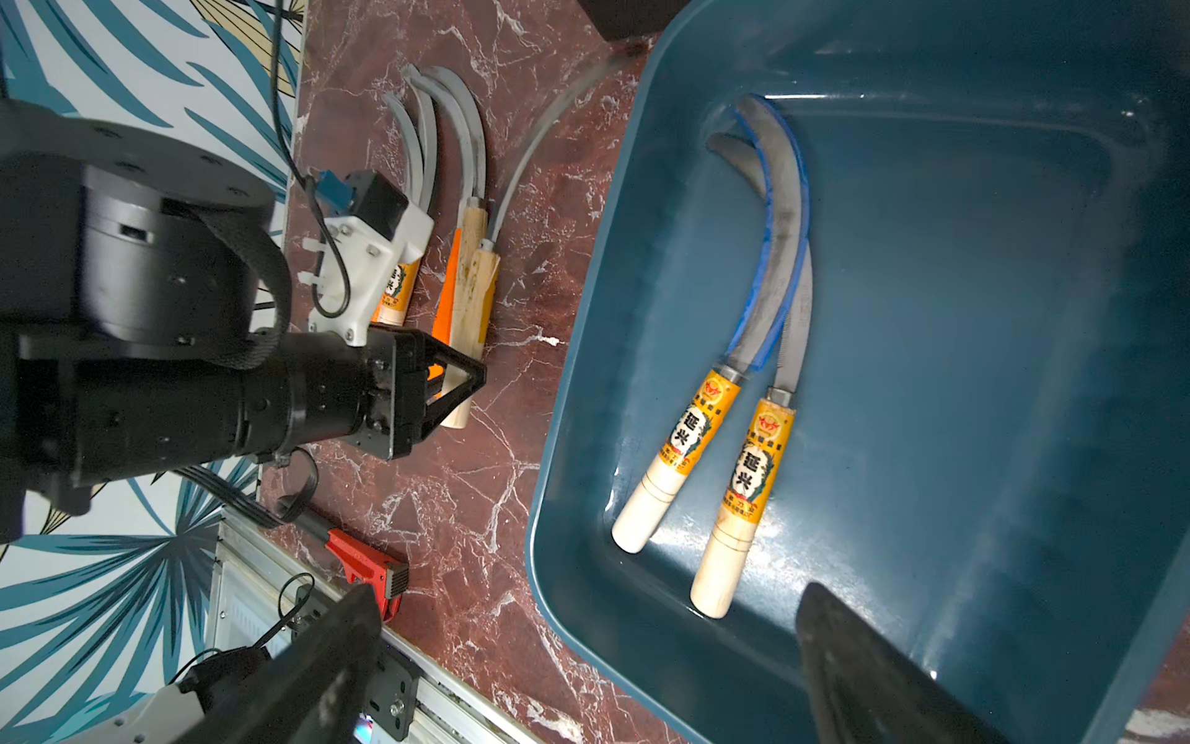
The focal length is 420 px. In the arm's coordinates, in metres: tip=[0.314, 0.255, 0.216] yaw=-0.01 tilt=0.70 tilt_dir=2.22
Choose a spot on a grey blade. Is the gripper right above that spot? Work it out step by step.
Grey blade: pixel (758, 115)
Going straight down, the gripper lands at: (726, 471)
Error right in the picture ≈ 0.025 m
Error up in the picture ≈ 0.207 m
Picture right, in the arm's axes = (cos(yaw), sin(yaw)) = (cos(-0.01), sin(-0.01)) = (1.000, -0.010)
Picture up, in the arm's axes = (-sin(yaw), cos(yaw)) = (0.010, 1.000)
Move = error right * picture right + error up * picture up = 0.025 * (1.000, -0.010) + 0.207 * (0.010, 1.000) = (0.027, 0.207) m
New position = tip + move = (0.314, 0.255) + (0.027, 0.207) = (0.341, 0.462) m
Distance to move = sqrt(0.027^2 + 0.207^2) = 0.209 m
Lined up (within 0.02 m)? 0.209 >= 0.02, so no
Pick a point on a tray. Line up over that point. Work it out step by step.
Tray: pixel (981, 502)
Going straight down, the gripper lands at: (726, 471)
Error right in the picture ≈ 0.126 m
Error up in the picture ≈ -0.005 m
Picture right, in the arm's axes = (cos(yaw), sin(yaw)) = (cos(-0.01), sin(-0.01)) = (1.000, -0.010)
Picture up, in the arm's axes = (-sin(yaw), cos(yaw)) = (0.010, 1.000)
Move = error right * picture right + error up * picture up = 0.126 * (1.000, -0.010) + (-0.005) * (0.010, 1.000) = (0.126, -0.006) m
New position = tip + move = (0.314, 0.255) + (0.126, -0.006) = (0.440, 0.249) m
Distance to move = sqrt(0.126^2 + (-0.006)^2) = 0.126 m
Already lined up (within 0.02 m)? 0.126 >= 0.02, so no
